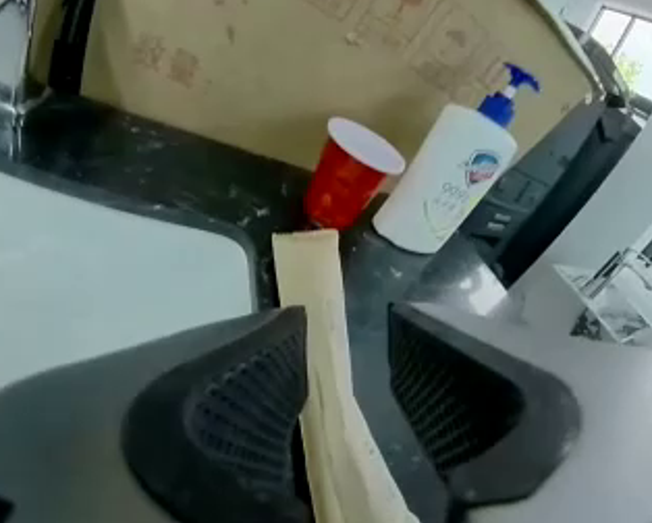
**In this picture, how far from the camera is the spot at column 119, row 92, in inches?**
9.1 inches

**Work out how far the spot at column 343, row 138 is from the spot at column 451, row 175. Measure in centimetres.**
10.1 centimetres

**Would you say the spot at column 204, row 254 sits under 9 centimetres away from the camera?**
no

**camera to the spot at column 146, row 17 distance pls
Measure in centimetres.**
18.2 centimetres

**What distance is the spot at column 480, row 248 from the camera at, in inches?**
40.7 inches

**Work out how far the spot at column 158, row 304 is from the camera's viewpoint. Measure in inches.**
6.8 inches

